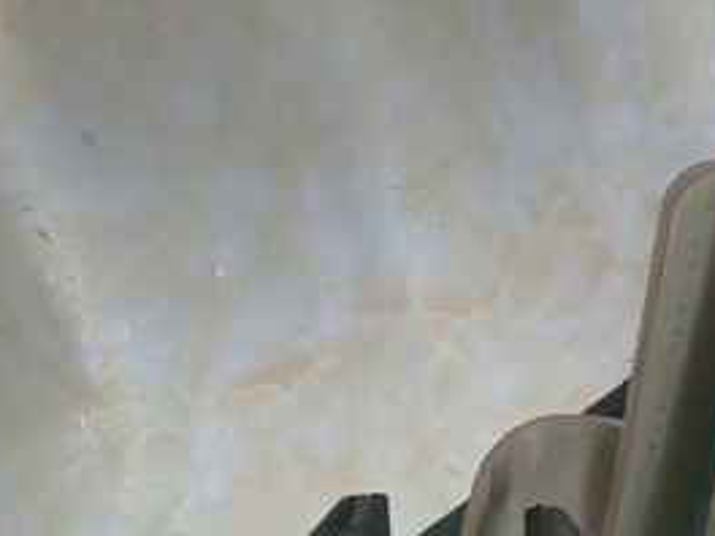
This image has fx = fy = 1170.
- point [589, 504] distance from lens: 15 cm
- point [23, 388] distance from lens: 25 cm
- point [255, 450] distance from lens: 29 cm
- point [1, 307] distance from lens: 25 cm
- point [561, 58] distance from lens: 35 cm
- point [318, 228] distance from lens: 30 cm
